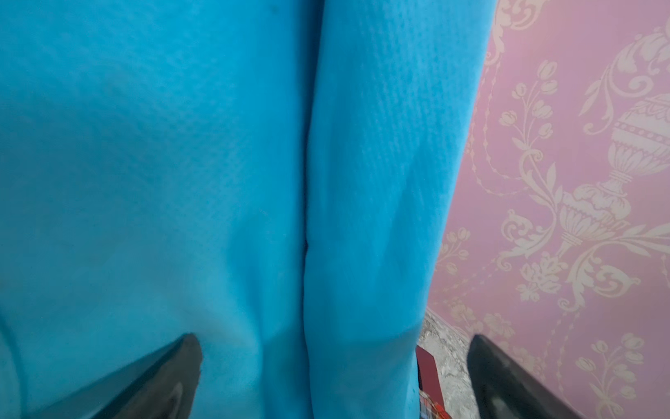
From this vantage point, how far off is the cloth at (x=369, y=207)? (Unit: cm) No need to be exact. 8 centimeters.
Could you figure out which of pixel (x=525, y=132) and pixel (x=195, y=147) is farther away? Pixel (x=525, y=132).
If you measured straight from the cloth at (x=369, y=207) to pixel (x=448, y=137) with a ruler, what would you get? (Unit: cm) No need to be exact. 3 centimeters.
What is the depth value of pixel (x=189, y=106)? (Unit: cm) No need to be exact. 7 centimeters.
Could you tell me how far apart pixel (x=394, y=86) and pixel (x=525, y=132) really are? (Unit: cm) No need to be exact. 47 centimeters.
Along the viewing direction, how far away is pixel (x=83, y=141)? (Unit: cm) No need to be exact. 6 centimeters.
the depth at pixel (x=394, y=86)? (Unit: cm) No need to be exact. 7 centimeters.
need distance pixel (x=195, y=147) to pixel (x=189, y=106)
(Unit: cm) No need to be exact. 1 centimeter.
